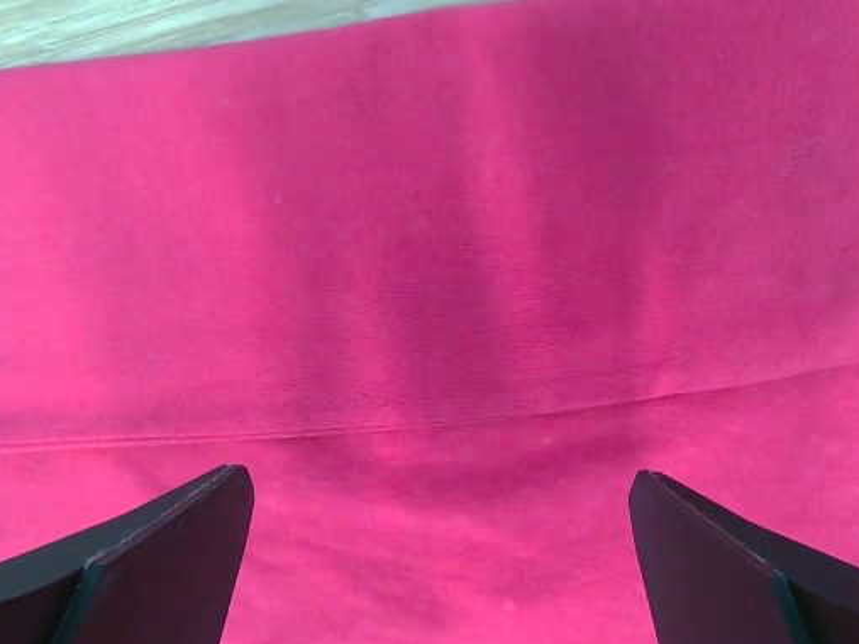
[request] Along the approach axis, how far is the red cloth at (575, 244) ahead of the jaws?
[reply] Approx. 6 centimetres.
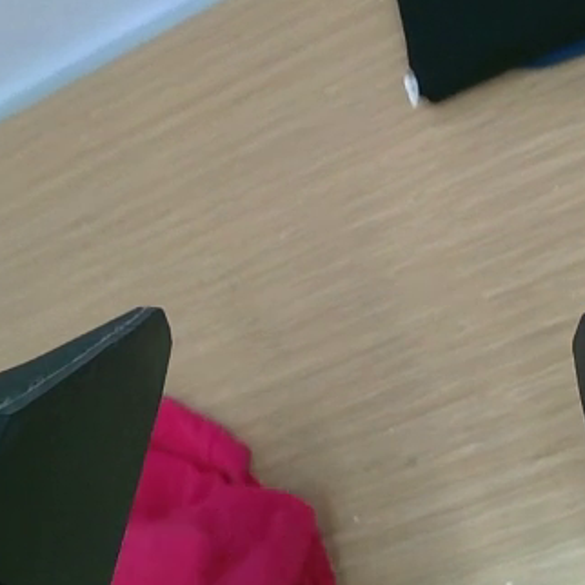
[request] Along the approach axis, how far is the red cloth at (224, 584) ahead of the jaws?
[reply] Approx. 3 centimetres.
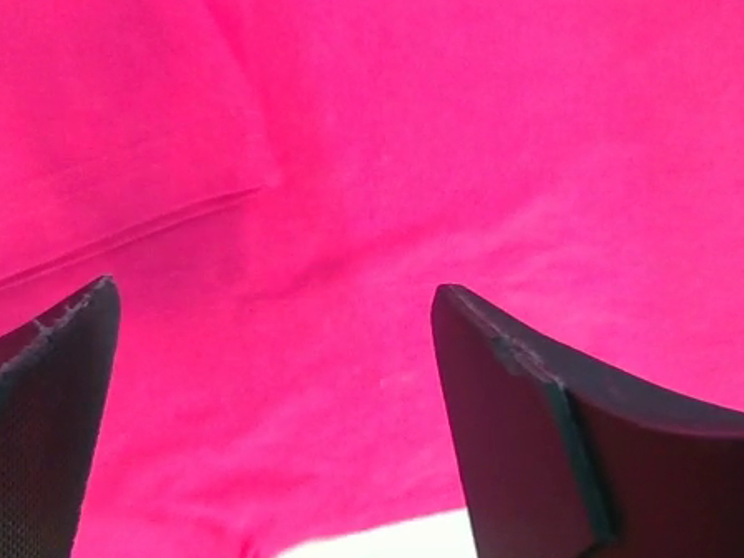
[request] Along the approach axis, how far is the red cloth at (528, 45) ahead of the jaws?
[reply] Approx. 11 centimetres.
